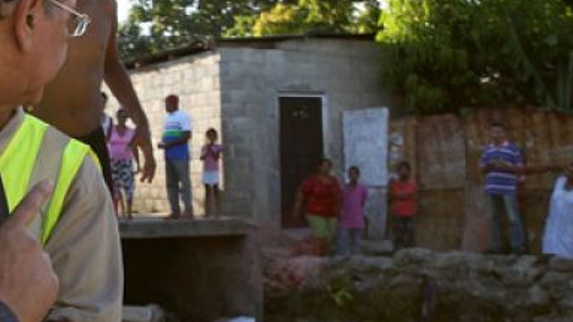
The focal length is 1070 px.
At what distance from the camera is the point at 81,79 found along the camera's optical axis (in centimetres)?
357

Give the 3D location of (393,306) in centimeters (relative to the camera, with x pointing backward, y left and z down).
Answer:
(-1179, -118, 162)

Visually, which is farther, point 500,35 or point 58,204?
point 500,35

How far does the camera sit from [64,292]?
6.37ft

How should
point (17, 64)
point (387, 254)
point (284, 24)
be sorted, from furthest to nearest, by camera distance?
point (284, 24) → point (387, 254) → point (17, 64)

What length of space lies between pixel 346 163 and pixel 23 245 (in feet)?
50.4

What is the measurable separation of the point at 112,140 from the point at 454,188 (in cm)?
583

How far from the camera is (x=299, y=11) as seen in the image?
20.1 metres

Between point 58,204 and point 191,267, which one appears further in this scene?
point 191,267

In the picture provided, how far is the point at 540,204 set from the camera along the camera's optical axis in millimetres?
14913

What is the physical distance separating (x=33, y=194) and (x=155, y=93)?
1626 cm

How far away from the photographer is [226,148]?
15873 mm

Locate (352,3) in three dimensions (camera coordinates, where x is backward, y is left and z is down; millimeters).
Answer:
(-19600, -1205, -2858)

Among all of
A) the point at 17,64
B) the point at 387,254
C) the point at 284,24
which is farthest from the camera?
the point at 284,24

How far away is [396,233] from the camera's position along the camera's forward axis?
1426cm

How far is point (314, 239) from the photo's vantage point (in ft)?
45.1

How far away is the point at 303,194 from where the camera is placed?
14.0 meters

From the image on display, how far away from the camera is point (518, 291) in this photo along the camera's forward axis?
37.2 ft

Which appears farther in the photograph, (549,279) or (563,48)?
(563,48)

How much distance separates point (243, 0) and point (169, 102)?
14.2 metres

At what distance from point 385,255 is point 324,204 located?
1.05 m

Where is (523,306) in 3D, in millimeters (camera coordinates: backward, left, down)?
(-11233, -2493, 1535)

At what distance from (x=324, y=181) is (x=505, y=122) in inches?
139
